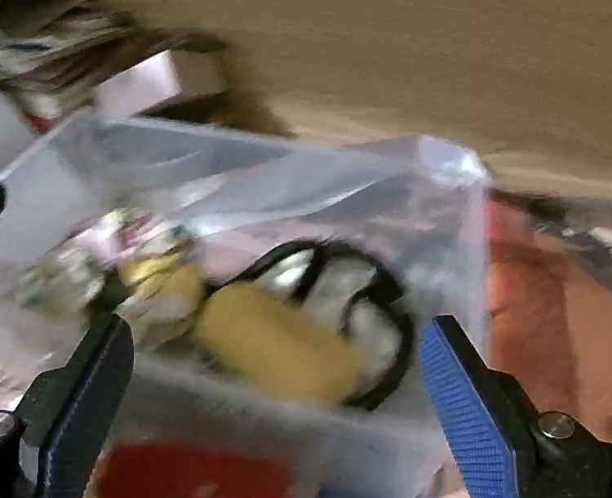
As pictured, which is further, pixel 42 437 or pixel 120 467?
pixel 120 467

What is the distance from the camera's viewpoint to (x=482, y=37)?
299 mm

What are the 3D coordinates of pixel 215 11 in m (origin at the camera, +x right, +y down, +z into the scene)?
(-0.068, -0.180, 0.351)

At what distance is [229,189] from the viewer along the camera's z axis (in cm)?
32.8

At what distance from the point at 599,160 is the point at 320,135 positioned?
0.711ft

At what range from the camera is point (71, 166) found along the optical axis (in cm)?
29.9

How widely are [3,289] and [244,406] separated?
17.9 cm

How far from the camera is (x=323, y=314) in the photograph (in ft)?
0.751

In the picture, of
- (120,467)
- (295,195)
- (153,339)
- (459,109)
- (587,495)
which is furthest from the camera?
(459,109)

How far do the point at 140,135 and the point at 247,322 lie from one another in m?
0.168

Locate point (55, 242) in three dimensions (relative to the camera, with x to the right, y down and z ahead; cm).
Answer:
(-15.7, -0.2, 29.0)

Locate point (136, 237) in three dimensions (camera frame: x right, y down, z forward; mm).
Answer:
(-78, -4, 225)

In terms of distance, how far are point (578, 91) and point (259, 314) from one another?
0.262 metres

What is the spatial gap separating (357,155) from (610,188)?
21.0 centimetres

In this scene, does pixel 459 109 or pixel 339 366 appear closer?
pixel 339 366

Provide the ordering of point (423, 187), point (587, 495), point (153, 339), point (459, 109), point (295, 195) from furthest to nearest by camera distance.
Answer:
point (459, 109) → point (295, 195) → point (423, 187) → point (153, 339) → point (587, 495)

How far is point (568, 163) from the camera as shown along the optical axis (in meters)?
0.329

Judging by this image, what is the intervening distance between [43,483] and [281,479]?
0.117 metres

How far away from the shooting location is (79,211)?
310 mm

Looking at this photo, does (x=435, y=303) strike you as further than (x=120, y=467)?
Yes

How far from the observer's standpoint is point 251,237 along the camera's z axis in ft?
1.074

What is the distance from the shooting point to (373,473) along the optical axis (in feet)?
0.588

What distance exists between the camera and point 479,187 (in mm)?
253
